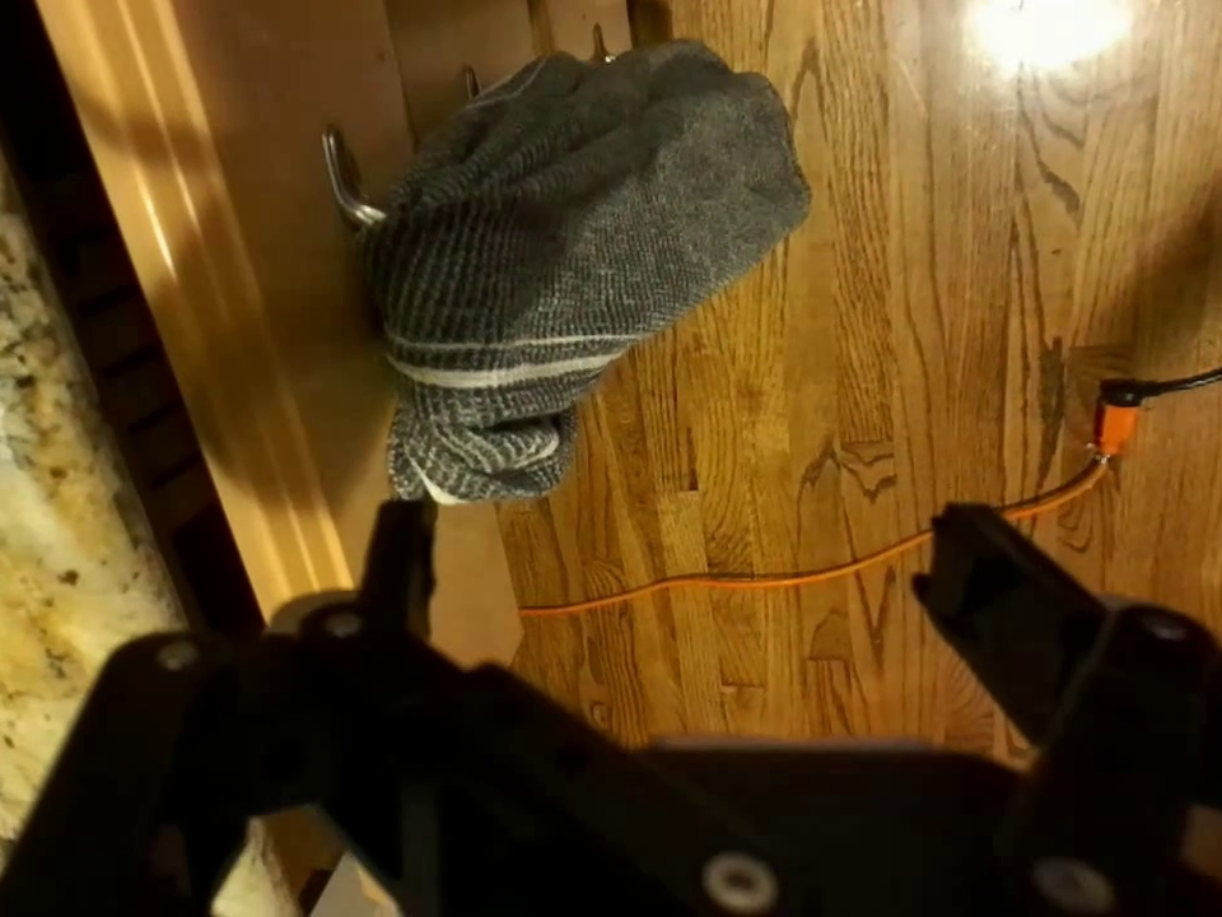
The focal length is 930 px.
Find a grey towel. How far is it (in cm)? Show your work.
Pixel: (602, 192)
Edge pixels: (427, 142), (638, 340)
Size in the image = √((638 − 427)² + (340 − 142)²) = 289 px
Real size ≈ 10.1 cm
Distance = focal length × real size ÷ size in the image = 930 × 10.1 ÷ 289 = 32.5 cm
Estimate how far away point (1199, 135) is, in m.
0.871
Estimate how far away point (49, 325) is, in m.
0.191
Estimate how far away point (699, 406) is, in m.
1.138
